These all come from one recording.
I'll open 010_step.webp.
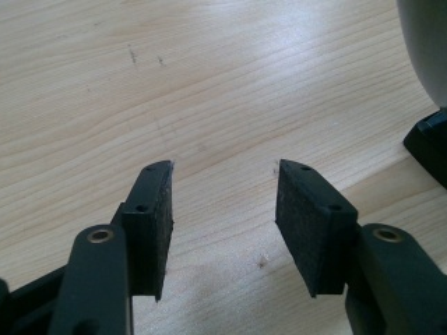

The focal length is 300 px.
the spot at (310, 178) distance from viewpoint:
9cm
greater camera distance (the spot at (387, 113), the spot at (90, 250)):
the spot at (387, 113)
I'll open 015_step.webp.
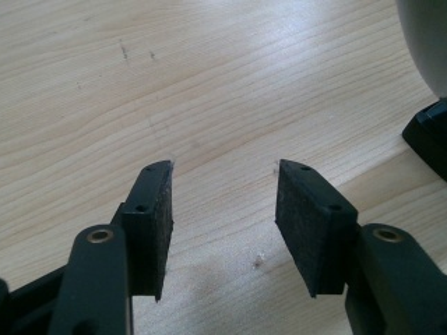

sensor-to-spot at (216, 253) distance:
15cm
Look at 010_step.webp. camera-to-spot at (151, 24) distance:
28cm
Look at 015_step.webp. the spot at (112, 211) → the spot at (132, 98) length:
9cm
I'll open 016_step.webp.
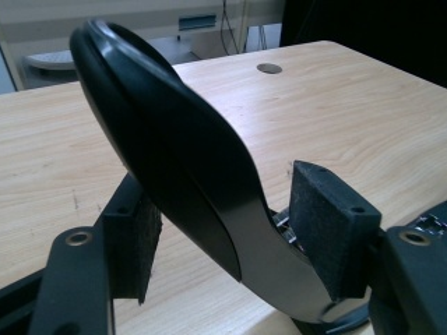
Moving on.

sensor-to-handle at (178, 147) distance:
6cm
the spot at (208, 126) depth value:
6cm
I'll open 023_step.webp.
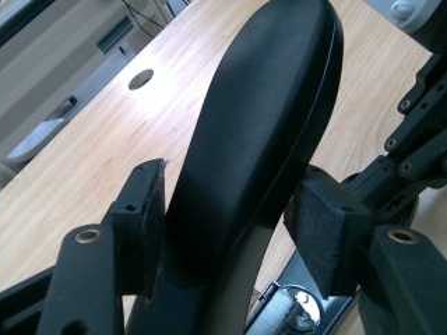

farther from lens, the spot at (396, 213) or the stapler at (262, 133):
the spot at (396, 213)
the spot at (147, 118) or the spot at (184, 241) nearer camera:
the spot at (184, 241)
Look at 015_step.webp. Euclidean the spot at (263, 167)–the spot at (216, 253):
6cm
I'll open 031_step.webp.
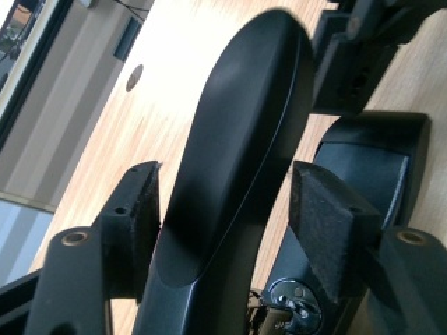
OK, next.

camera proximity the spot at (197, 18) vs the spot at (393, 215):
the spot at (393, 215)
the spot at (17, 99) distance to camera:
96cm
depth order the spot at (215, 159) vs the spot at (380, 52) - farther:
the spot at (380, 52)
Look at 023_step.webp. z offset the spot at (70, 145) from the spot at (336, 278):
38cm
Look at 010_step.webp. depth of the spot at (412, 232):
16cm
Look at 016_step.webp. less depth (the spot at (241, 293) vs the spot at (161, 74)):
the spot at (161, 74)
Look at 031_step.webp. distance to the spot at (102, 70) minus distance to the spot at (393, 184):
129cm
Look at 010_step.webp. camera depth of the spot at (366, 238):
7cm
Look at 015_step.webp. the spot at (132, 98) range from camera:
22cm
